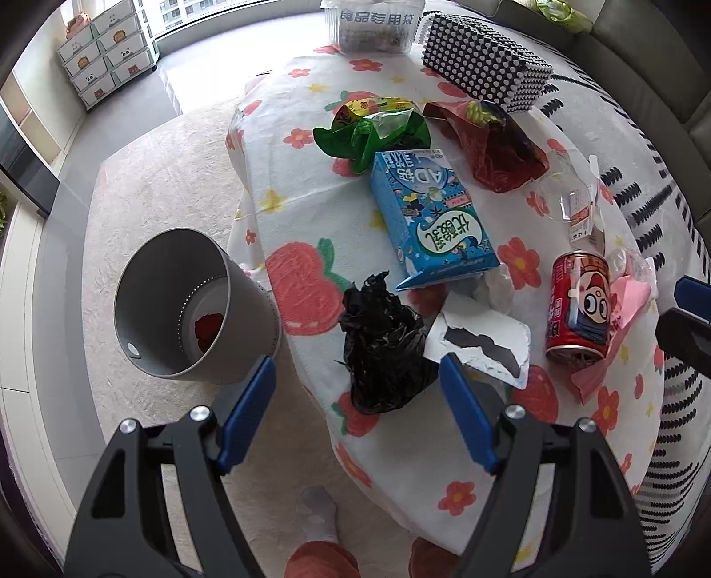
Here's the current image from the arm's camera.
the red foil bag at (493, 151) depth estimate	23 cm.
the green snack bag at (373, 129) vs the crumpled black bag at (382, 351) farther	The green snack bag.
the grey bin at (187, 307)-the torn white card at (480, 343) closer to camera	The torn white card.
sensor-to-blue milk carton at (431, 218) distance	19 cm.
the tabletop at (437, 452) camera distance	18 cm.
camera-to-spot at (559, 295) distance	19 cm.
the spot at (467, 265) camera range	19 cm.
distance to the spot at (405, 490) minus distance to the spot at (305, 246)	-6 cm.
